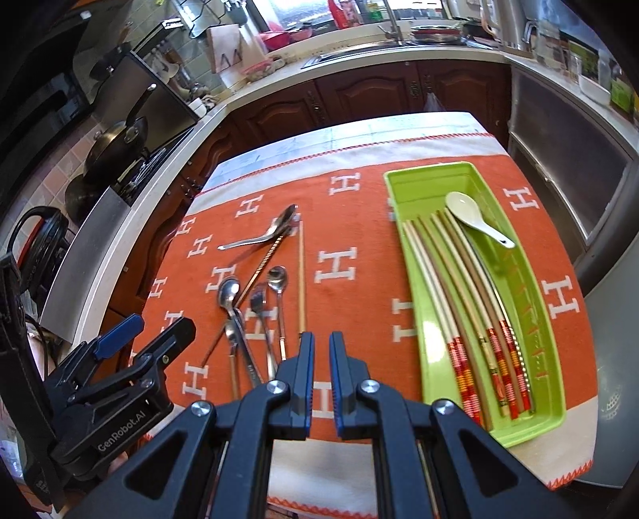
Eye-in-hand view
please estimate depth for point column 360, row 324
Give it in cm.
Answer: It's about 23.7 cm away.
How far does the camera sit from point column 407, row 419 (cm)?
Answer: Roughly 6.2 cm.
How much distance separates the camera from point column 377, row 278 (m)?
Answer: Around 0.257 m.
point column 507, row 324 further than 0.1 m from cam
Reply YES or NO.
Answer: YES
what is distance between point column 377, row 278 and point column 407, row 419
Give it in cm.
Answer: I'd say 20.2 cm.
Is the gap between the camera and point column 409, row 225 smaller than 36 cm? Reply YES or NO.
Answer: YES
